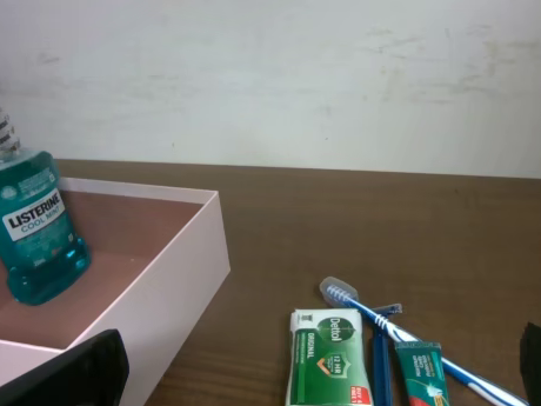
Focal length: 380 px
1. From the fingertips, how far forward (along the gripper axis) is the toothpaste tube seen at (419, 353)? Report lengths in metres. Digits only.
0.14
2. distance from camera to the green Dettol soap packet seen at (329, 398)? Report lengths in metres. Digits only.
0.24
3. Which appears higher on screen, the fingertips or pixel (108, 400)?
the fingertips
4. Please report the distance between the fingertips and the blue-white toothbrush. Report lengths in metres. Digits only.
0.24
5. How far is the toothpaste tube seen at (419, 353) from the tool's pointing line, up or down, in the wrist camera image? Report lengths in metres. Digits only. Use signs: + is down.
0.14
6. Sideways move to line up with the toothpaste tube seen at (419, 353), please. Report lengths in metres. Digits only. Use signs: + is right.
0.08
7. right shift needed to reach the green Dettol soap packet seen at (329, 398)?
yes
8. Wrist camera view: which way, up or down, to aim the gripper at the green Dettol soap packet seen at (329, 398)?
down
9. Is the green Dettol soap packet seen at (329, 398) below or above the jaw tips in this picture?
below
